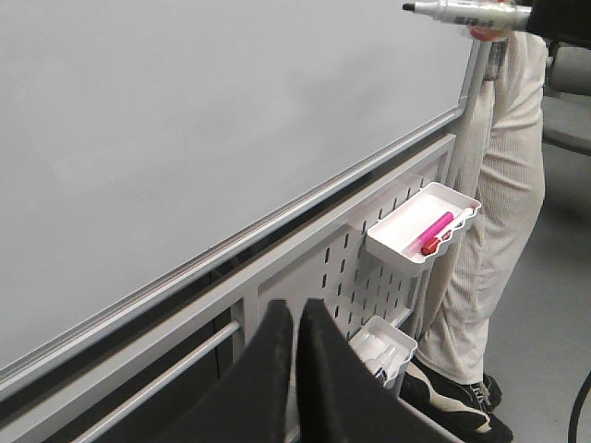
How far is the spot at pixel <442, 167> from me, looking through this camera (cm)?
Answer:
75.8 cm
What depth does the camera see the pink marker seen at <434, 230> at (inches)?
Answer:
25.9 in
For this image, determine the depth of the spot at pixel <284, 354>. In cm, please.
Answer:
8.6 cm
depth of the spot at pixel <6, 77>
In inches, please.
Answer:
8.3 in
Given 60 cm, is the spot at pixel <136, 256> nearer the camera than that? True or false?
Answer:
true
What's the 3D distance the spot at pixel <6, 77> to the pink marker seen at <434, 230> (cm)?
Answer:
56.4 cm
